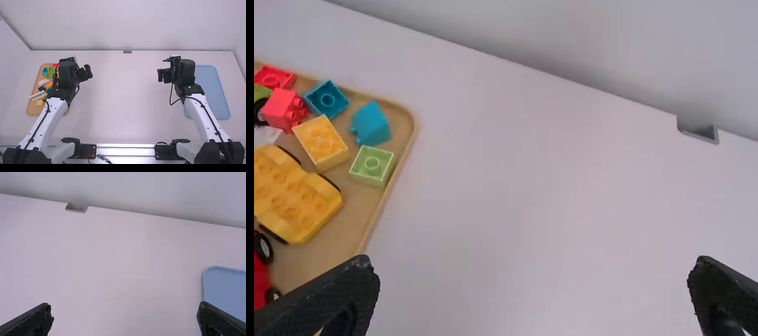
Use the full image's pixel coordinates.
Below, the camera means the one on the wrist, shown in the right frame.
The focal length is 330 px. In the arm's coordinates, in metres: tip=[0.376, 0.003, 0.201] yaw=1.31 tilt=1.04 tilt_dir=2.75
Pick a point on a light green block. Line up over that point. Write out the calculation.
Light green block: at (372, 166)
Spot straight below the gripper: (472, 335)
Gap right in the picture ≈ -0.113 m
Gap up in the picture ≈ 0.145 m
Picture right, in the arm's axes = (cos(yaw), sin(yaw)) = (cos(1.31), sin(1.31)) = (0.258, 0.966)
Picture up, in the arm's axes = (-sin(yaw), cos(yaw)) = (-0.966, 0.258)
Move = gap right × picture right + gap up × picture up = -0.113 × (0.258, 0.966) + 0.145 × (-0.966, 0.258) = (-0.169, -0.072) m
Goal = tip + move = (0.376, 0.003) + (-0.169, -0.072) = (0.207, -0.069) m
Distance to move = √((-0.169)² + (-0.072)²) = 0.184 m
Lined up before moving (within 0.02 m)? 0.184 ≥ 0.02, so no
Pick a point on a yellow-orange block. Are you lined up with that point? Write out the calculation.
Yellow-orange block: at (322, 143)
Spot straight below the gripper: (472, 335)
Gap right in the picture ≈ -0.161 m
Gap up in the picture ≈ 0.159 m
Picture right, in the arm's axes = (cos(yaw), sin(yaw)) = (cos(1.31), sin(1.31)) = (0.258, 0.966)
Picture up, in the arm's axes = (-sin(yaw), cos(yaw)) = (-0.966, 0.258)
Move = gap right × picture right + gap up × picture up = -0.161 × (0.258, 0.966) + 0.159 × (-0.966, 0.258) = (-0.195, -0.115) m
Goal = tip + move = (0.376, 0.003) + (-0.195, -0.115) = (0.181, -0.112) m
Distance to move = √((-0.195)² + (-0.115)²) = 0.226 m
Lined up (within 0.02 m)? 0.226 ≥ 0.02, so no
